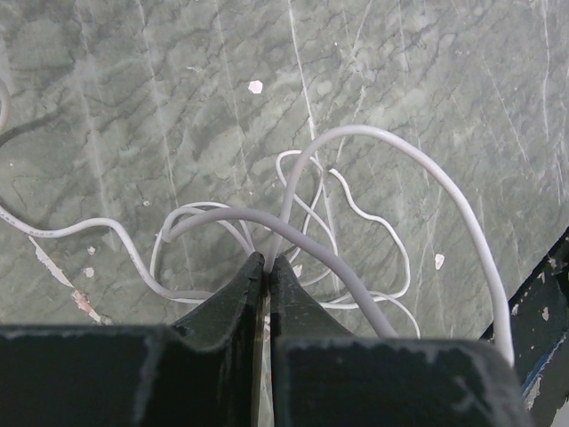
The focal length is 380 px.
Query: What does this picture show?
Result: Pale cables lie looped on a scuffed grey-green marbled surface, with dark gripper fingers at the bottom edge and a worn dark object at the lower right.
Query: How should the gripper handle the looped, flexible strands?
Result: Grip gently and avoid sharp kinks or snags
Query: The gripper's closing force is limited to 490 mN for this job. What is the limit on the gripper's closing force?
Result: The closing force is limited to 490 mN.
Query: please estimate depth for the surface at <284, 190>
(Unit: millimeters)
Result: 195 millimeters
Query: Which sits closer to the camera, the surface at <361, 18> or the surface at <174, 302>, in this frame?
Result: the surface at <174, 302>
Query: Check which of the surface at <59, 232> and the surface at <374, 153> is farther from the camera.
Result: the surface at <374, 153>
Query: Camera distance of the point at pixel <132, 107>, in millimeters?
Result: 162 millimeters
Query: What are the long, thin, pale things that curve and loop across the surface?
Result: Cables or cords
